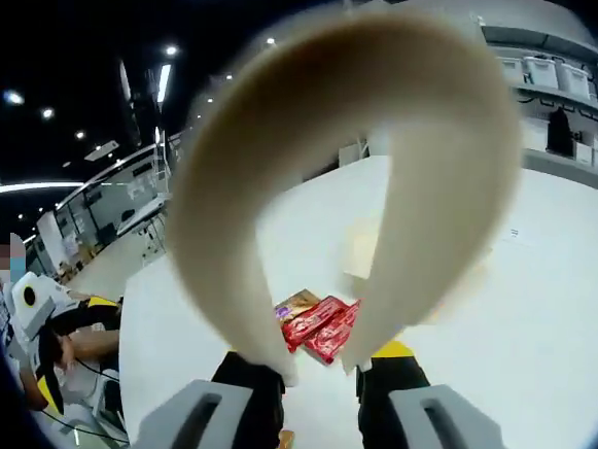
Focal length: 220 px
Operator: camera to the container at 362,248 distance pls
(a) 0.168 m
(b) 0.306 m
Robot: b
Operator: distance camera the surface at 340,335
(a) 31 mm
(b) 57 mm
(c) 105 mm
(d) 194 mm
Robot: d
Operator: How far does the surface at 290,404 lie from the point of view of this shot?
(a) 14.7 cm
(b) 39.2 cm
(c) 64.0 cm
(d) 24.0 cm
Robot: a
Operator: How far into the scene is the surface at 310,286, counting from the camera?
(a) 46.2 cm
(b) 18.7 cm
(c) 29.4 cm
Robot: c
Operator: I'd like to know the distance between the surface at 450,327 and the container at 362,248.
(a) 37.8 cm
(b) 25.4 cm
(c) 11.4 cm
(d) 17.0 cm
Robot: d
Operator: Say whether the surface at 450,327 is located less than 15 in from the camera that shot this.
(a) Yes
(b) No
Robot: a
